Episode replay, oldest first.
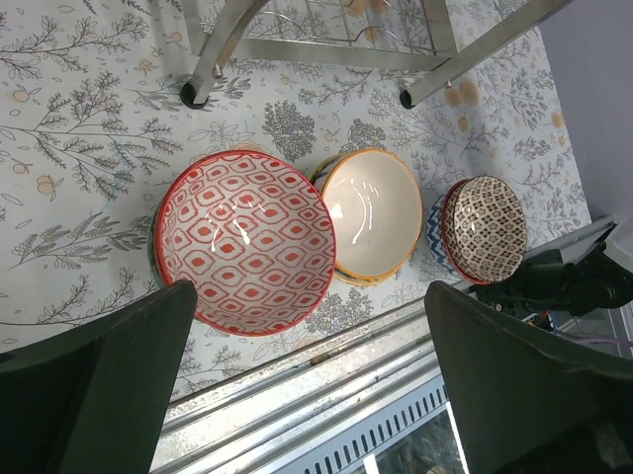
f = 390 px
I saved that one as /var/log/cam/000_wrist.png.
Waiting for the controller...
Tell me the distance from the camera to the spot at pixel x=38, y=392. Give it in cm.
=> The camera is 6.7 centimetres from the spot at pixel x=38, y=392.
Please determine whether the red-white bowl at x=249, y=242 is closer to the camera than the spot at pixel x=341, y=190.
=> yes
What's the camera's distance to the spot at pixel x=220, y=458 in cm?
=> Somewhere near 31.2 centimetres.
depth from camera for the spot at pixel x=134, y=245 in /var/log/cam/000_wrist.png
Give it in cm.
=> That's 30.2 centimetres.
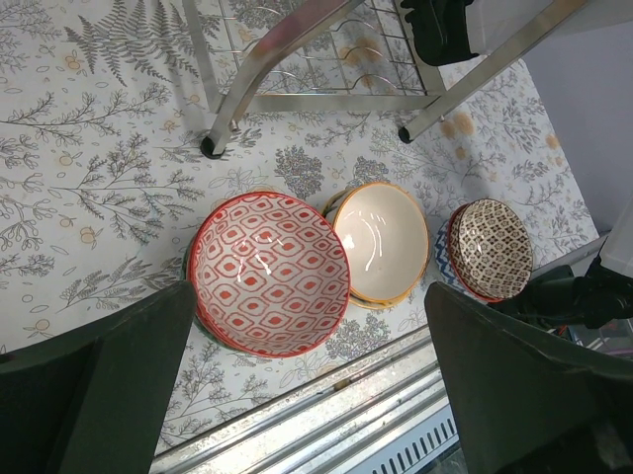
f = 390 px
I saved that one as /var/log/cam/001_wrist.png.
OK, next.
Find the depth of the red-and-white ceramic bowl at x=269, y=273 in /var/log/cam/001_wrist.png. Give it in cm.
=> It's about 31.6 centimetres away.
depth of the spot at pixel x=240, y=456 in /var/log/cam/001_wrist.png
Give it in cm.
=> The spot at pixel x=240, y=456 in /var/log/cam/001_wrist.png sits about 32.4 centimetres away.
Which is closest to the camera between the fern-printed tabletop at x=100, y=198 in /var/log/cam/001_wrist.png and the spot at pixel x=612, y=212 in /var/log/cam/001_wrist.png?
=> The fern-printed tabletop at x=100, y=198 in /var/log/cam/001_wrist.png, I think.
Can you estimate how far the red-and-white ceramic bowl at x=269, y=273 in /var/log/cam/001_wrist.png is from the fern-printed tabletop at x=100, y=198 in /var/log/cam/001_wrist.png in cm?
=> The distance is about 15.9 centimetres.
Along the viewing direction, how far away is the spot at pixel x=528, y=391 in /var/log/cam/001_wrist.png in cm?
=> It's roughly 8.1 centimetres from the lens.
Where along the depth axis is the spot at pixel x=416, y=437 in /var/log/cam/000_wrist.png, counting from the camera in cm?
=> I'd say 41.3 centimetres.
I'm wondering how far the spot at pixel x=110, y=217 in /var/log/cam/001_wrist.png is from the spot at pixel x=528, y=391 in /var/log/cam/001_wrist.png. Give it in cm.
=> Close to 33.4 centimetres.
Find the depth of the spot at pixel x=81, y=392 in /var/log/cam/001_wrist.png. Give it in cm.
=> The depth is 7.9 centimetres.
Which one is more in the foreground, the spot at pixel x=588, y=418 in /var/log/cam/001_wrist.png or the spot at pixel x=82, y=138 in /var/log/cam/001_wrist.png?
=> The spot at pixel x=588, y=418 in /var/log/cam/001_wrist.png is closest.
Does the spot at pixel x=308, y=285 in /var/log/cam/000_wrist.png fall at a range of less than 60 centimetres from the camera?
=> yes
